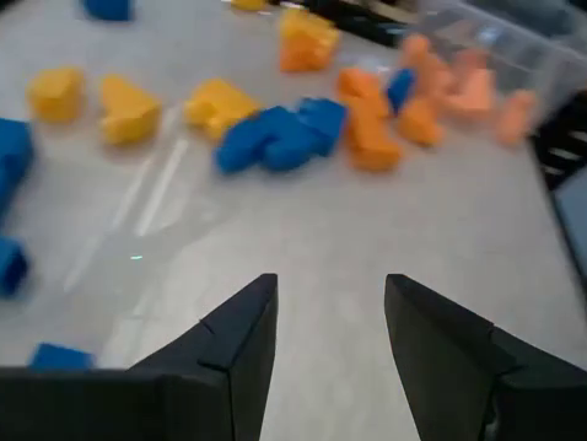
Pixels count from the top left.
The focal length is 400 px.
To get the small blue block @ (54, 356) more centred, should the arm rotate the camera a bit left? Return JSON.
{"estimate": "yes"}
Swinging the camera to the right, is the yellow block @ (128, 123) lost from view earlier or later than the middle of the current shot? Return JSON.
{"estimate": "earlier"}
